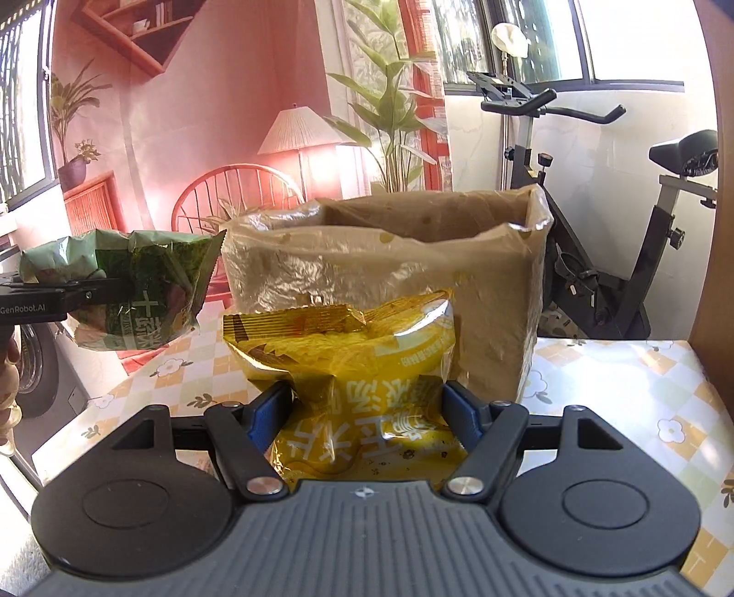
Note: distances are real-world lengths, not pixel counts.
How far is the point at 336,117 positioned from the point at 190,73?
445 mm

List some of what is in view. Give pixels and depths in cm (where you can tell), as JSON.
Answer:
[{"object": "brown box", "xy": [391, 257], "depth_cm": 21.2}, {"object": "checked table", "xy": [642, 390], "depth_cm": 30.8}, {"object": "yellow bag", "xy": [348, 363], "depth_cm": 11.5}, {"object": "green bag", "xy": [137, 284]}]

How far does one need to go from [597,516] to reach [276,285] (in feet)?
0.93

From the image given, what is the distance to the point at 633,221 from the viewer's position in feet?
2.92

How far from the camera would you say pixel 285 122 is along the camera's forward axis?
83.2 cm

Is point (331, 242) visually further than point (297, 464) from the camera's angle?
Yes

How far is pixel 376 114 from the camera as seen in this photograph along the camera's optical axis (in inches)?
35.65

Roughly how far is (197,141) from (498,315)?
899 mm

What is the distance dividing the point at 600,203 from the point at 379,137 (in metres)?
0.85

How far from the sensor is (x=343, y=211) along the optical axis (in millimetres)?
447

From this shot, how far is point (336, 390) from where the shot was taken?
112 millimetres

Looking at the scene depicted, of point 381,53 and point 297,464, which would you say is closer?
point 297,464

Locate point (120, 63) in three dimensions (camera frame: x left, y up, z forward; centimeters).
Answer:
(68.4, 67.0, 59.3)

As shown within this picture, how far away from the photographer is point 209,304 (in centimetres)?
96.4

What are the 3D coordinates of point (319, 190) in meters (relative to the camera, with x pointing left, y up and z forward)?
(0.129, 0.322, 0.943)

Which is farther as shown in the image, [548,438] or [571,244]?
[571,244]

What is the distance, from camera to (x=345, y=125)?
891 mm

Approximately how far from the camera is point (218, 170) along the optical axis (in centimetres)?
82.5
